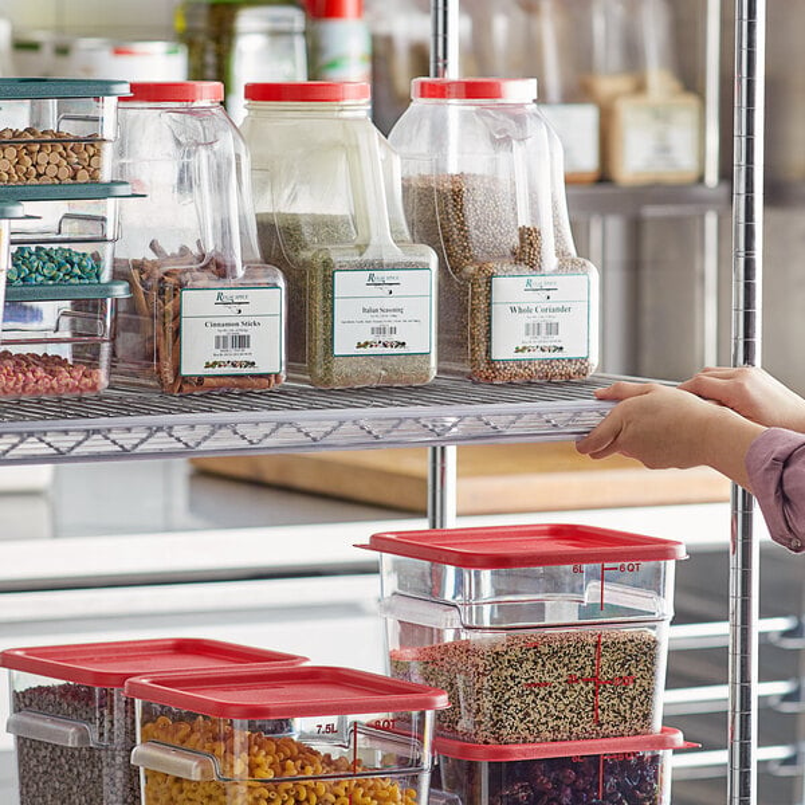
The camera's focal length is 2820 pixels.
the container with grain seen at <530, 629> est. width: 0.8 feet.
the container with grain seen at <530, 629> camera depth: 7.6 feet.
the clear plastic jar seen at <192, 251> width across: 0.4 feet.
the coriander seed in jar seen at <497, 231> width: 0.4 feet.
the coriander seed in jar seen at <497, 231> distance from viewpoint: 7.7 feet.
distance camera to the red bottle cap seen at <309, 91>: 7.6 feet.
